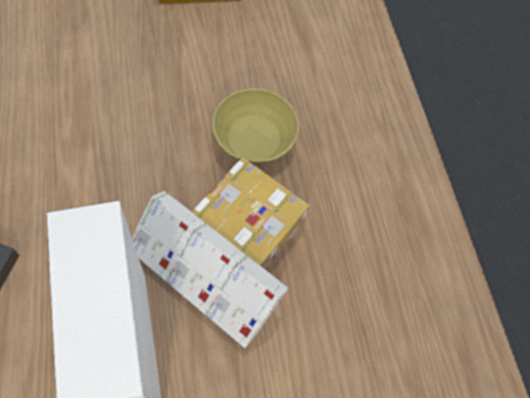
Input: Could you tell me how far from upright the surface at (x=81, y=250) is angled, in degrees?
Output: around 90 deg
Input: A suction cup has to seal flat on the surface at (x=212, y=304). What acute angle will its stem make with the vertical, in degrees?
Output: around 50 deg
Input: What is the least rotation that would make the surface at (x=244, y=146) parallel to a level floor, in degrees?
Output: around 0 deg
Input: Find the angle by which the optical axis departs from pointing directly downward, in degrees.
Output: around 25 deg
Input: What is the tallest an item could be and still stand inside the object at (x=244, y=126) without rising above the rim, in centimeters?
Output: around 3 cm
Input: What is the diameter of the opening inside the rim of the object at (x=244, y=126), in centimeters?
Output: around 10 cm
